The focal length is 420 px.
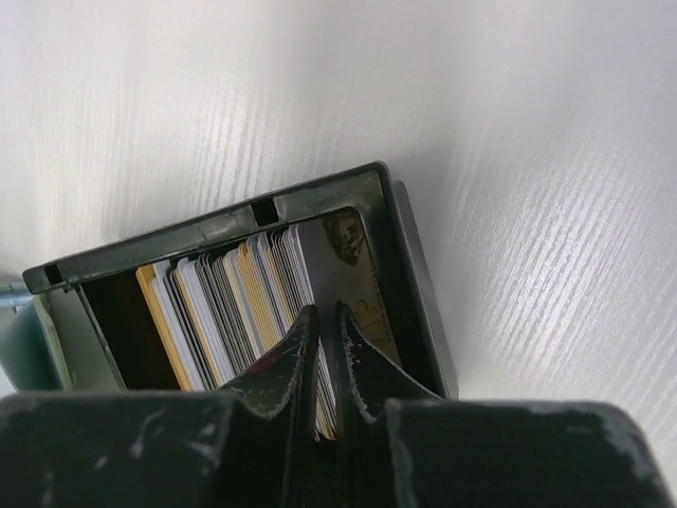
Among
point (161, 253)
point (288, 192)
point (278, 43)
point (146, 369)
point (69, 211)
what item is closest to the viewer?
point (288, 192)

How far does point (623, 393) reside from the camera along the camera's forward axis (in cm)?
17.3

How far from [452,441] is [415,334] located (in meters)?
0.101

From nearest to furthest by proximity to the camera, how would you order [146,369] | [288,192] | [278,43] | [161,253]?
[288,192], [161,253], [278,43], [146,369]

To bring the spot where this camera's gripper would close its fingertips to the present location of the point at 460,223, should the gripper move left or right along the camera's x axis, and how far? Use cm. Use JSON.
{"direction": "right", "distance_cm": 5.5}

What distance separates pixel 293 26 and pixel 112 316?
152 millimetres

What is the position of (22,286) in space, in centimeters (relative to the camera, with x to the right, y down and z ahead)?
(-20.7, 1.9, 26.8)

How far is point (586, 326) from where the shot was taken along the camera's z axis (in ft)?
0.558

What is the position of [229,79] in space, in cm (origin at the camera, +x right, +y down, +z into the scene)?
(-5.0, -8.1, 18.9)

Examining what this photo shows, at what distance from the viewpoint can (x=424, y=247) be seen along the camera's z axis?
182mm

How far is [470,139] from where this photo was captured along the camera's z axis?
6.48 inches

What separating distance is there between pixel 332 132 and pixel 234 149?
5.0 centimetres

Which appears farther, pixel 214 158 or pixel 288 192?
pixel 214 158

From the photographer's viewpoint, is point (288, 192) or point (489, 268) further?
point (489, 268)

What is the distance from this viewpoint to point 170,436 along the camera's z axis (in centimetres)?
3.1

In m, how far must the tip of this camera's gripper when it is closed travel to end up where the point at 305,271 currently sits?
0.018

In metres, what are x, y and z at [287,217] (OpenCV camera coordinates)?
(-0.017, -0.013, 0.136)

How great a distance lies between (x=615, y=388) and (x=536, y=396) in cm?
3.1

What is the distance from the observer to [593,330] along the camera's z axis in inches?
6.68

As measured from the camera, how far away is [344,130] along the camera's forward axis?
17.9 cm

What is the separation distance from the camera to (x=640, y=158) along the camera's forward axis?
0.489ft

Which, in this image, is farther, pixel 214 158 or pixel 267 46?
pixel 214 158

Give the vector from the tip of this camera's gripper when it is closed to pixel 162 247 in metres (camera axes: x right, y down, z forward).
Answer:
(-0.063, -0.024, 0.007)

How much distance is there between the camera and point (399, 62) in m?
0.165

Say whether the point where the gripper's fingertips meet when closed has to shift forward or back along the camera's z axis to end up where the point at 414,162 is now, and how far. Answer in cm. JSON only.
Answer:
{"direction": "forward", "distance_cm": 2.5}

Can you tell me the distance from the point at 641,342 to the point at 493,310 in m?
0.058
